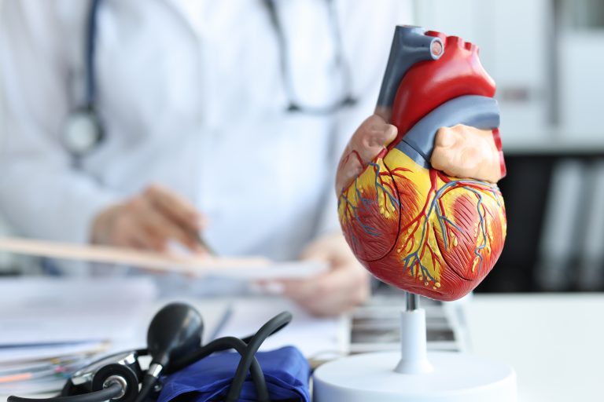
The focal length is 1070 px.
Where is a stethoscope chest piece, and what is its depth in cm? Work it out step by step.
Location: (82, 131)
Edges: (75, 155), (89, 107)
Apparent span = √((89 - 75)² + (155 - 107)²) = 50 px
True span ≈ 4.7 cm
Depth = focal length × true span / apparent span = 1070 × 4.7 / 50 = 100.6 cm
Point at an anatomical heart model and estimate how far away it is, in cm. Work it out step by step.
Location: (428, 170)
Edges: (421, 293), (432, 31)
Apparent span = √((432 - 421)² + (293 - 31)²) = 262 px
True span ≈ 13.8 cm
Depth = focal length × true span / apparent span = 1070 × 13.8 / 262 = 56.4 cm
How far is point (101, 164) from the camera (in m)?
1.017
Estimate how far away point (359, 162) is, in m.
0.573
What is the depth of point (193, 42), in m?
0.982
